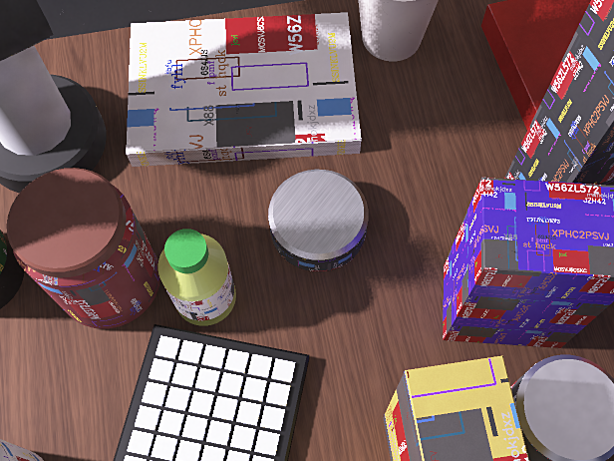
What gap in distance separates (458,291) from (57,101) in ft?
1.198

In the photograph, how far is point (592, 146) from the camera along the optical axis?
0.511m

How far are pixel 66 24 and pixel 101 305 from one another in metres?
1.530

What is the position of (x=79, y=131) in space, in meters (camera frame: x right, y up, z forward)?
(-0.201, 0.087, 0.670)

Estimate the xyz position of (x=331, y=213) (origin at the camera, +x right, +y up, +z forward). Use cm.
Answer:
(2.1, 1.5, 63.5)

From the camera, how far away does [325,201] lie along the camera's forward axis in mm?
639

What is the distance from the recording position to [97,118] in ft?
2.226

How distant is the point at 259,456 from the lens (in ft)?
1.880

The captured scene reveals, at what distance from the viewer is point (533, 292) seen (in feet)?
1.658

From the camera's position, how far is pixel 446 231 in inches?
26.17

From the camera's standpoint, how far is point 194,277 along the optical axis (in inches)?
21.85

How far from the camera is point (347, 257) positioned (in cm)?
63.8

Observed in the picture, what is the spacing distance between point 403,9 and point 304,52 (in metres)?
0.108

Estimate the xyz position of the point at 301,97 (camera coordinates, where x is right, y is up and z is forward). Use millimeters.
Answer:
(-5, 122, 694)

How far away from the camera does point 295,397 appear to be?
59.4 cm
